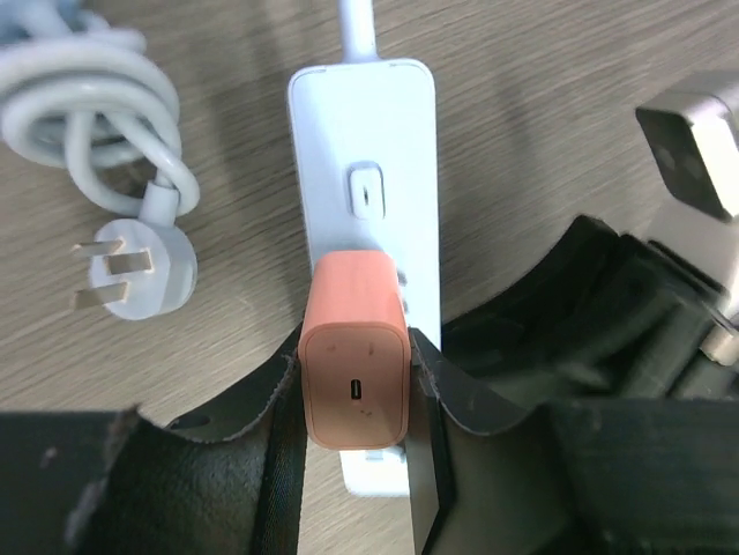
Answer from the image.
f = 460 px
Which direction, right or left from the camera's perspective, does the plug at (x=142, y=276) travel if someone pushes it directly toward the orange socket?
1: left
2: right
2
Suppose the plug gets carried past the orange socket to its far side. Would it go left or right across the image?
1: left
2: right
2
